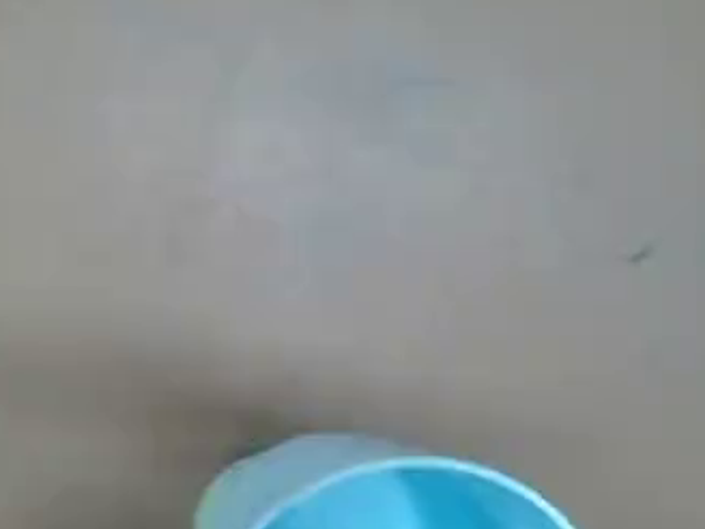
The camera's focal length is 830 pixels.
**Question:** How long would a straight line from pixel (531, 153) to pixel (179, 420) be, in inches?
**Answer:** 7.1 in

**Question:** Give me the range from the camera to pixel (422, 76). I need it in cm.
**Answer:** 34.7 cm

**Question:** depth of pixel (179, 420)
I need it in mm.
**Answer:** 340 mm

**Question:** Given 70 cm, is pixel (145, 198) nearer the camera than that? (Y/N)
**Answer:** Y

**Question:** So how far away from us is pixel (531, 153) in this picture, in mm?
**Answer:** 352 mm

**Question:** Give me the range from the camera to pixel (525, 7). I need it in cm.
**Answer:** 35.0 cm

